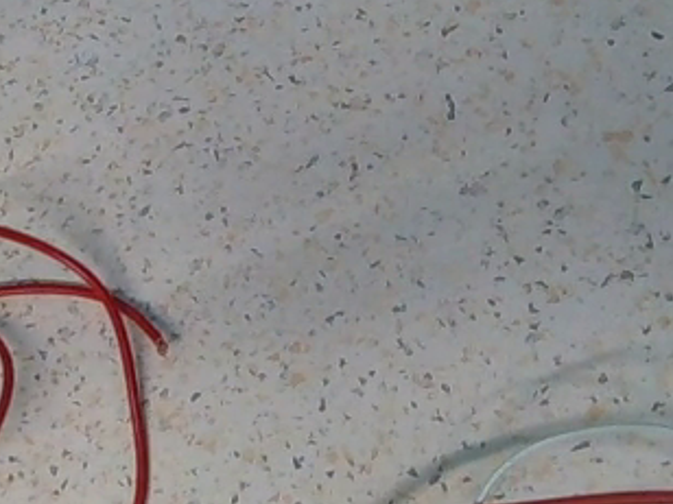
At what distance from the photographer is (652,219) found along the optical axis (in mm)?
238

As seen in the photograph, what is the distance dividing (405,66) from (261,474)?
0.125 meters

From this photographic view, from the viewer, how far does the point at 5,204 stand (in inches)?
10.41

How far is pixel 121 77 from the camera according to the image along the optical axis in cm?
26.9

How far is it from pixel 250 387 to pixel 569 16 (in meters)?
0.139

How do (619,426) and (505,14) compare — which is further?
(505,14)

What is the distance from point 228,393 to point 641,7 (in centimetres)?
15.8

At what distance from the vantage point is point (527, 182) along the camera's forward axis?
0.245m

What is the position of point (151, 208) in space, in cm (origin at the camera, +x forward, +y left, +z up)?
(25.7, 5.7, 1.3)

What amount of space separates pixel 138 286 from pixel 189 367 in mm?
29

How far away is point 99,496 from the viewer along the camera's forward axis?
240 millimetres

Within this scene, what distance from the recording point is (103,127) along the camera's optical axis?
26.6cm

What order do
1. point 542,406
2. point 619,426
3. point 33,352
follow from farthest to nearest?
point 33,352 > point 542,406 > point 619,426

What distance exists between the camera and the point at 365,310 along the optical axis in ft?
0.795

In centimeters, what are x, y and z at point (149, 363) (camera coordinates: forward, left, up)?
(24.7, 5.5, -3.3)

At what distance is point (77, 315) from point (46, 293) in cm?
1.2

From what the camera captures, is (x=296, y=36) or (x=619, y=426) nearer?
(x=619, y=426)

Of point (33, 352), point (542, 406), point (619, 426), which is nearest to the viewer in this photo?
point (619, 426)

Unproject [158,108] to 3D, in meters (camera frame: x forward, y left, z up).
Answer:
(0.265, 0.056, 0.045)

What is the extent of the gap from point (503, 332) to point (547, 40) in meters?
0.085

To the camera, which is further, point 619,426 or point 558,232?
point 558,232

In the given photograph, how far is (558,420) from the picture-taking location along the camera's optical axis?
0.754ft

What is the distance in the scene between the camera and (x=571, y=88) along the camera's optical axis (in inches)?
9.80
